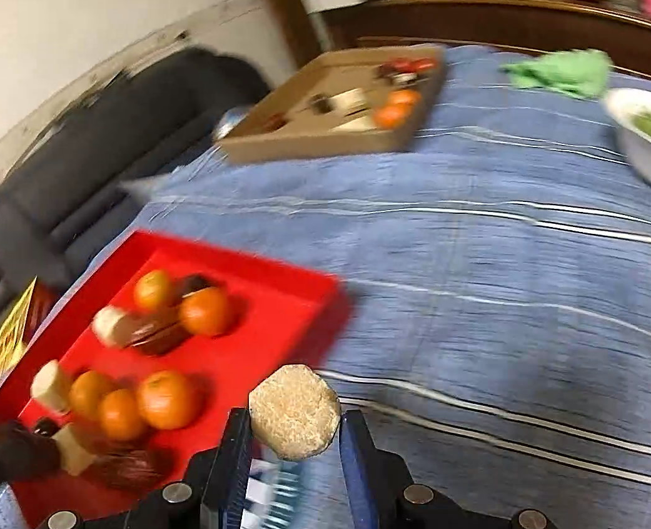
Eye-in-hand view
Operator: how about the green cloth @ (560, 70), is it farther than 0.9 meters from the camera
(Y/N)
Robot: N
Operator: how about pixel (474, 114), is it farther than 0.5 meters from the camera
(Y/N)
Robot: N
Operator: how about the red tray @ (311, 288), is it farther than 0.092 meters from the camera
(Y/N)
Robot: Y
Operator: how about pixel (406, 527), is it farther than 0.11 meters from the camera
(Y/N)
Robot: N
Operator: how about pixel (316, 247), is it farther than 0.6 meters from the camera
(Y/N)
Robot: N
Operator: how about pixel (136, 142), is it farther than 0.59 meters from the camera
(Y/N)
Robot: Y
